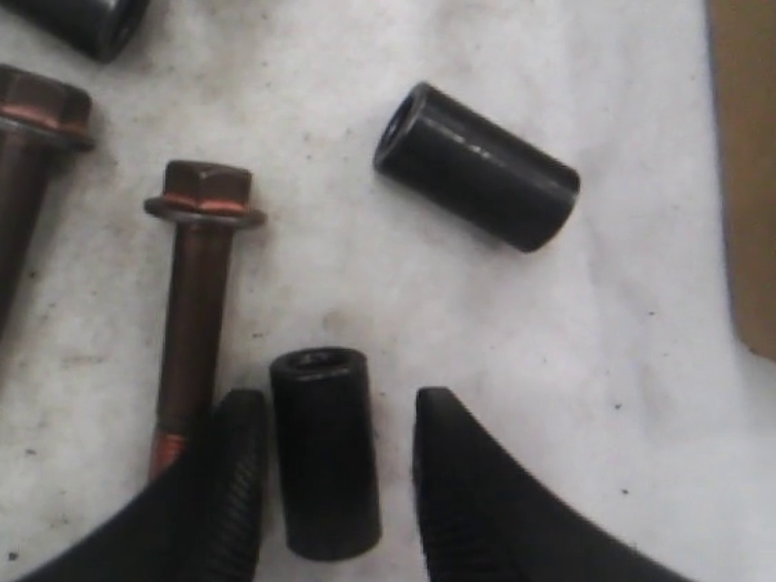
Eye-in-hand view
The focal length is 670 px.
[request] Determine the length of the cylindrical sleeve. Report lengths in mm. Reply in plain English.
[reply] The estimate for the length of the cylindrical sleeve is 36 millimeters.
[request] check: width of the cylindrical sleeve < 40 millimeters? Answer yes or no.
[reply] yes
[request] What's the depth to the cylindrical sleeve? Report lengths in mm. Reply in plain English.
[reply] The range from the camera to the cylindrical sleeve is 112 millimeters.
